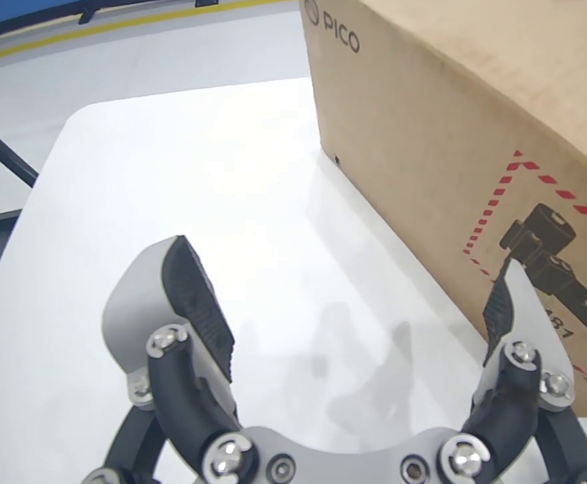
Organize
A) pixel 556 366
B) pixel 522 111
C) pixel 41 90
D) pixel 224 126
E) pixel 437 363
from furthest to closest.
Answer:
pixel 41 90 → pixel 224 126 → pixel 437 363 → pixel 522 111 → pixel 556 366

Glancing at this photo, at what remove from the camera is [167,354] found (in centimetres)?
8.2

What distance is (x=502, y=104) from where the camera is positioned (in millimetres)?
110

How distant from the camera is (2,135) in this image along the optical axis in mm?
1533

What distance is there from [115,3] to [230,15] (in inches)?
27.37

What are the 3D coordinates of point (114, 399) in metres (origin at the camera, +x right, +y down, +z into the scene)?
(-0.129, 0.113, 0.243)

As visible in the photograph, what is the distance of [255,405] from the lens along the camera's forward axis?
220mm

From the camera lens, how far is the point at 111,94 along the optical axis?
1.57 m

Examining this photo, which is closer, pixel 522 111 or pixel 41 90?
pixel 522 111

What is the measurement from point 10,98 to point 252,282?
209.3cm

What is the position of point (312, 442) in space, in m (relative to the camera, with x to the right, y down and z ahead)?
(0.011, 0.130, 0.202)

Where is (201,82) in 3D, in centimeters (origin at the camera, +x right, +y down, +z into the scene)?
(-41.6, -72.7, 152.3)

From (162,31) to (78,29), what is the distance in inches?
22.11

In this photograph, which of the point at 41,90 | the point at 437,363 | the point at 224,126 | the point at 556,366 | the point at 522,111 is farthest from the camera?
the point at 41,90

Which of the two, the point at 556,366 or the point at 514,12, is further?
the point at 514,12

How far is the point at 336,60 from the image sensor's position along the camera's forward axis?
0.664ft

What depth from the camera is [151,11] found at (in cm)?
196.7

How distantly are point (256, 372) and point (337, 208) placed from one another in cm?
15.4

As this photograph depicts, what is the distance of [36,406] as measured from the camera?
252mm

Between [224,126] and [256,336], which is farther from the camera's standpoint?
[224,126]

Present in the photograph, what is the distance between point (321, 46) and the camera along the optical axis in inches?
8.27

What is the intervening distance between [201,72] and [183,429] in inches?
69.47

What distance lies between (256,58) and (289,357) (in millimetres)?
1664
